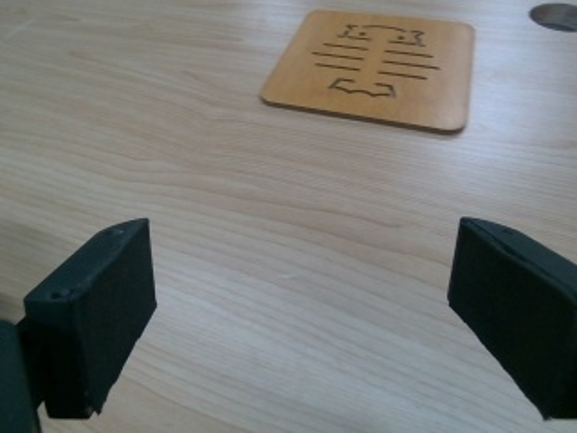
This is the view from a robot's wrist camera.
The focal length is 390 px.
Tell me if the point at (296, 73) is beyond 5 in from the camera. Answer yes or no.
yes
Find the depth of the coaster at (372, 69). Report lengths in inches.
11.6
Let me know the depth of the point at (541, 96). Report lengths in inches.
10.6
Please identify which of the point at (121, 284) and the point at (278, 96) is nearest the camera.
point at (121, 284)
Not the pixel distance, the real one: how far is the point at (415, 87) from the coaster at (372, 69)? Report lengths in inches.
1.4
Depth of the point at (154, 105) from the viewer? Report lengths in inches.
11.2
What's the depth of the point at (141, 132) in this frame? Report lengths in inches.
10.5
